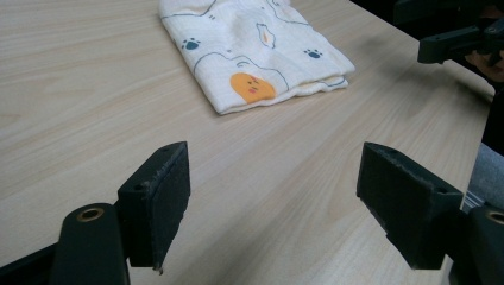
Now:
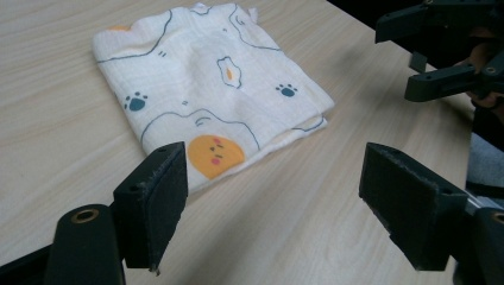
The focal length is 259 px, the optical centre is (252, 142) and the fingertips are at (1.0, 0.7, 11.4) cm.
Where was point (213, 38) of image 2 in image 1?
[253, 11]
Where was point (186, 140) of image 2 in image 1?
[229, 73]
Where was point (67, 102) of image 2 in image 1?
[137, 43]
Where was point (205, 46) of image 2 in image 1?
[247, 14]
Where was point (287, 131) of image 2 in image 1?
[312, 82]
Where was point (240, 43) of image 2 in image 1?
[275, 18]
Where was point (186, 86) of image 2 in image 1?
[230, 40]
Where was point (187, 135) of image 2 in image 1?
[230, 70]
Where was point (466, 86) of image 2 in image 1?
[471, 45]
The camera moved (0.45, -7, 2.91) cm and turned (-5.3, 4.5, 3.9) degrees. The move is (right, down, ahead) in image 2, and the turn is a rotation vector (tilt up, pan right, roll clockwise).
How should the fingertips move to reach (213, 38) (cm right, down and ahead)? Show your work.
In image 1: (253, 11)
Lens distortion: small
With the camera's turn undone = (253, 11) rotated by (5.3, -4.5, -3.9) degrees = (222, -20)
Shift in y = -20 - 38 = -58 px
Pixels from centre = -20 - 142 = -162 px
Depth = (focal length × move down - pixels from centre × move ahead) / shift = (259 × (-7) - (-162) × 2.91) / (-58) = (-1813 - (-471.42)) / (-58) = -1341.58 / (-58) = 23.1 cm
Right of the camera = (x - centre x) × depth / focal length = (213 - 252) × 23.1 / 259 = -3.5 cm
Down from the camera = (y - centre y) × depth / focal length = (38 - 142) × 23.1 / 259 = -9.3 cm
Offset = (right, down, depth) - fingertips = (-3.5, -9.3, 23.1) - (1.0, 0.7, 11.4) = (-4.5, -10.0, 11.7) cm
Is that point where the fingertips would close? no
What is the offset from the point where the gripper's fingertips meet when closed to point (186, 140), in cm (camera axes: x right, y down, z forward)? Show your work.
In image 1: (229, 73)
Lens distortion: small
With the camera's turn undone = (229, 73) rotated by (5.3, -4.5, -3.9) degrees = (202, 48)
Shift in y = 48 - 140 = -92 px
Pixels from centre = 48 - 142 = -94 px
Depth = (focal length × move down - pixels from centre × move ahead) / shift = (259 × (-7) - (-94) × 2.91) / (-92) = (-1813 - (-273.54)) / (-92) = -1539.46 / (-92) = 16.7 cm
Right of the camera = (x - centre x) × depth / focal length = (186 - 252) × 16.7 / 259 = -4.3 cm
Down from the camera = (y - centre y) × depth / focal length = (140 - 142) × 16.7 / 259 = -0.1 cm
Offset = (right, down, depth) - fingertips = (-4.3, -0.1, 16.7) - (1.0, 0.7, 11.4) = (-5.3, -0.8, 5.3) cm
Is that point where the fingertips would close? no
